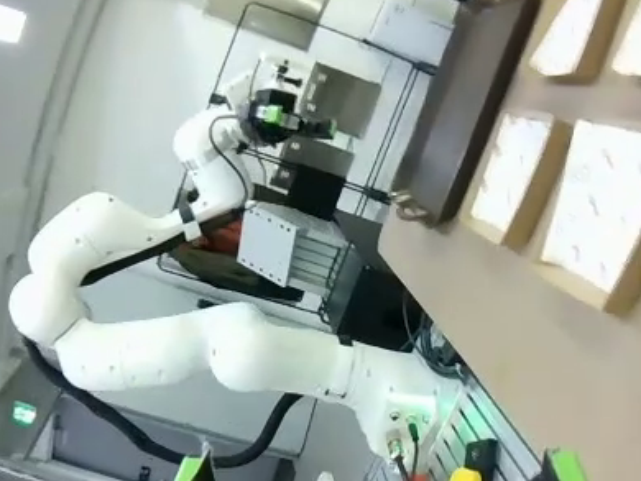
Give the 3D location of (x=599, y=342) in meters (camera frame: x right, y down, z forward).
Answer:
(0.216, 0.076, 0.423)

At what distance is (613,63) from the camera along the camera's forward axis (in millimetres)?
478

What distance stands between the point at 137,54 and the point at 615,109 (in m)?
4.033

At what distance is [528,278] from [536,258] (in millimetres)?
48

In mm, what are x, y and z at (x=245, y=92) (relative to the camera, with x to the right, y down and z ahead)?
(-126, -247, 971)

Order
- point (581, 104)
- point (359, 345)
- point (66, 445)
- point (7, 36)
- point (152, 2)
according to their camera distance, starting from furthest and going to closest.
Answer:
1. point (66, 445)
2. point (152, 2)
3. point (7, 36)
4. point (359, 345)
5. point (581, 104)

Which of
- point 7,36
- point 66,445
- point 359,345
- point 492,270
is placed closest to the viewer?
point 492,270

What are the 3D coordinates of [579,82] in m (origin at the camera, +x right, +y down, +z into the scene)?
(0.269, -0.173, 0.578)

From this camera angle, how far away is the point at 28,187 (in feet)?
12.581

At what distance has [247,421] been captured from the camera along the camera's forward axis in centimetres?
472.6

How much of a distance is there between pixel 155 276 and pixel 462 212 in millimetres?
3822

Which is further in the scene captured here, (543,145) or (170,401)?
(170,401)

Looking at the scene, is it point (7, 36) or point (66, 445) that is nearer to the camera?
point (7, 36)

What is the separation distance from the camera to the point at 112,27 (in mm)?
3950

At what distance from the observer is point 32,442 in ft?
12.710

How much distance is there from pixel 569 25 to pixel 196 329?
68.4 centimetres

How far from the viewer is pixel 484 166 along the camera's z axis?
74.2cm

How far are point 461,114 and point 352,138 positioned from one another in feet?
11.042

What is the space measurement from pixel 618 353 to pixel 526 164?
253 mm

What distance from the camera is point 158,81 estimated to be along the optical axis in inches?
159.84

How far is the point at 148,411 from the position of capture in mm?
4648

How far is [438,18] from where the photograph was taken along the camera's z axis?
13.335ft

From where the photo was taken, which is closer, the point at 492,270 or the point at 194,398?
the point at 492,270
